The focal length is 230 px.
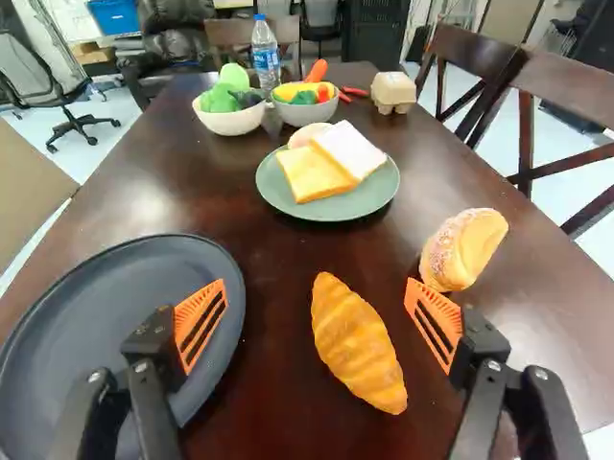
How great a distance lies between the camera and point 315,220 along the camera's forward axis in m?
0.349

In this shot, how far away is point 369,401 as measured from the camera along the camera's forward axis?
18.8cm

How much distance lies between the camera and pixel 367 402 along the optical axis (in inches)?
8.03

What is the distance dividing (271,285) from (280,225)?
10.2 centimetres

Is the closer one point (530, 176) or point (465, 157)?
point (465, 157)

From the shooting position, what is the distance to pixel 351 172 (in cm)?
36.9

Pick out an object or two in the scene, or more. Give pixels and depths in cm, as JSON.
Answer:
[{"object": "round slate-grey plate", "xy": [95, 306], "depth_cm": 26.3}, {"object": "ridged golden croissant", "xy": [357, 342], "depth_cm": 19.7}]

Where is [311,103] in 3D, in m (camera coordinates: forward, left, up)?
(0.496, 0.011, 0.295)

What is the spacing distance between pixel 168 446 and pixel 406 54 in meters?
4.350

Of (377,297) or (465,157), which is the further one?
(465,157)

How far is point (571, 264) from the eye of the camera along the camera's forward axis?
11.56 inches

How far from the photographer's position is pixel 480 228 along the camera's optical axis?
0.869 ft

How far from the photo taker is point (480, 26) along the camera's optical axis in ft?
9.776

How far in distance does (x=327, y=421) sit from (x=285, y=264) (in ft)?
0.564

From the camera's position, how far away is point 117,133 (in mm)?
2201

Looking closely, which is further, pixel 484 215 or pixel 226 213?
pixel 226 213

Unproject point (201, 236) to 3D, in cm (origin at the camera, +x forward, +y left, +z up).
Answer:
(33.9, 17.0, 0.4)

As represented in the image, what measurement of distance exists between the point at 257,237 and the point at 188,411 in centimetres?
21.0
